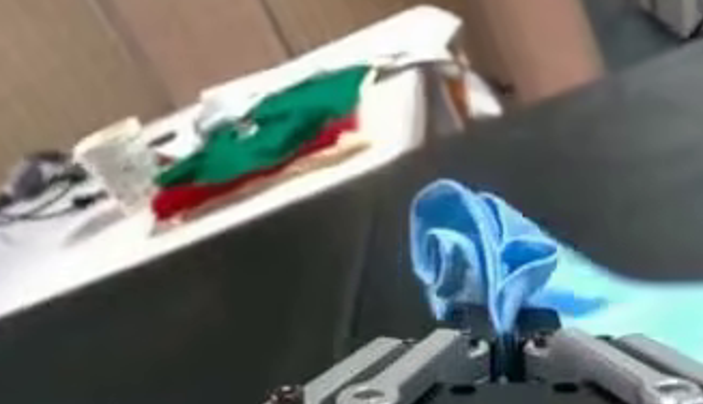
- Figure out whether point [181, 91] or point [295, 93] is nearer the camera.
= point [295, 93]
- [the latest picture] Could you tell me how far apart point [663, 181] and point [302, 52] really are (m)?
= 1.439
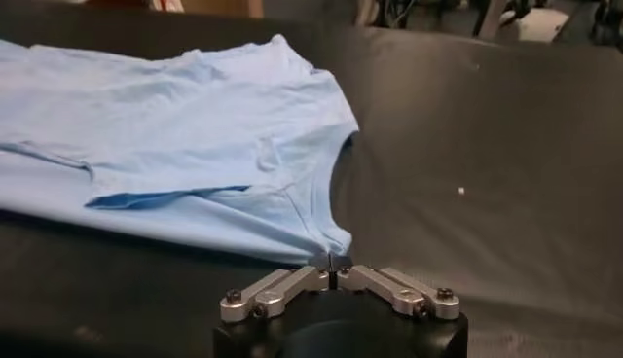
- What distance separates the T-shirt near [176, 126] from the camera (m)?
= 0.335
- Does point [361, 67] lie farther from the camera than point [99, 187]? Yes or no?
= Yes.
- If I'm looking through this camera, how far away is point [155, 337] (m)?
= 0.211
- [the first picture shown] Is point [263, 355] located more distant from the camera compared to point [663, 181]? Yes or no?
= Yes.
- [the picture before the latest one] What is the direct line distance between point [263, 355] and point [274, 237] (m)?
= 0.159
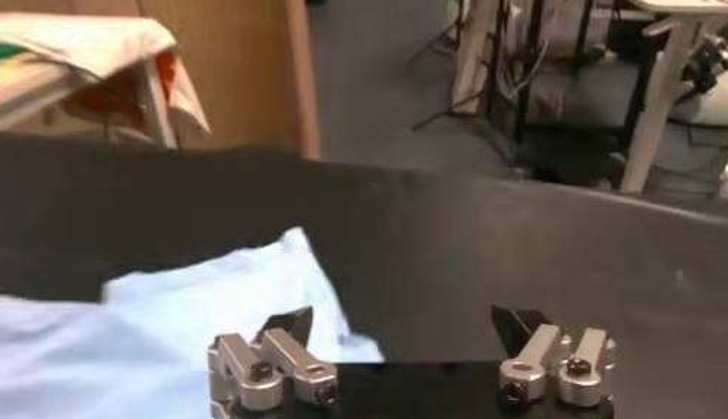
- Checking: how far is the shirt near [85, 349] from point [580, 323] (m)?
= 0.351
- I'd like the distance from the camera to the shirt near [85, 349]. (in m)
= 0.337
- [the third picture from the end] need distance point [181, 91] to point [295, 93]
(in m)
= 1.303
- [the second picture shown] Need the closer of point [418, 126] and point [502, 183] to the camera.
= point [502, 183]
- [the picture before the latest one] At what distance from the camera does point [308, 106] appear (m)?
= 0.356
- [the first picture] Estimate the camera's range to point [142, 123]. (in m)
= 2.114
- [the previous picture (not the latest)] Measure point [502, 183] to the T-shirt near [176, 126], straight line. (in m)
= 0.335
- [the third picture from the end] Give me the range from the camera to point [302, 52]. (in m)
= 1.762
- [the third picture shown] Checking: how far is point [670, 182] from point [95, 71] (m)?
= 2.071
